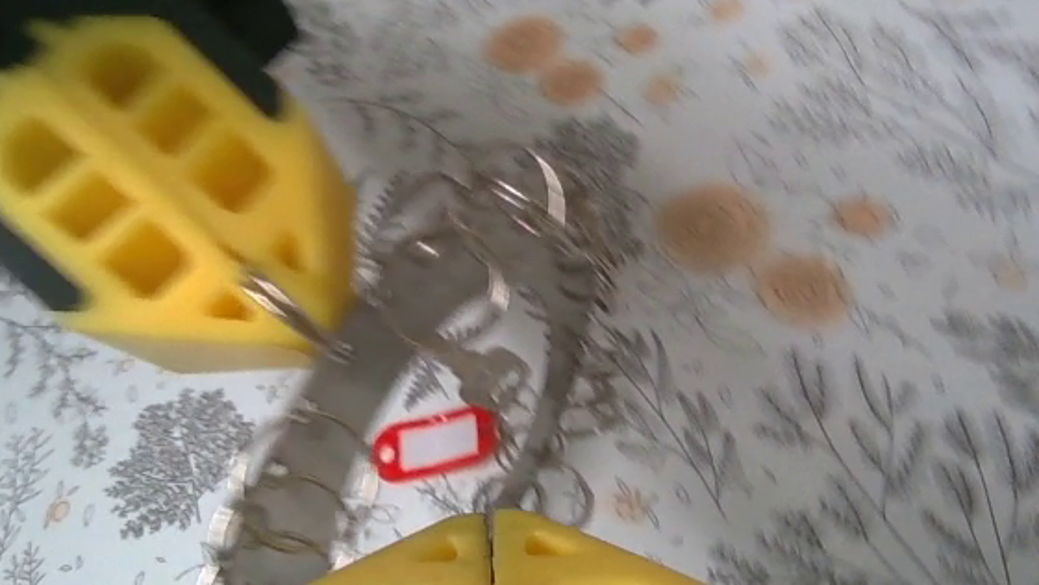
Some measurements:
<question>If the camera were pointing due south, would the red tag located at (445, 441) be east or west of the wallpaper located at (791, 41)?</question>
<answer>east</answer>
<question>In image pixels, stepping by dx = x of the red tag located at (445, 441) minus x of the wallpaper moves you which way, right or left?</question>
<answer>left</answer>
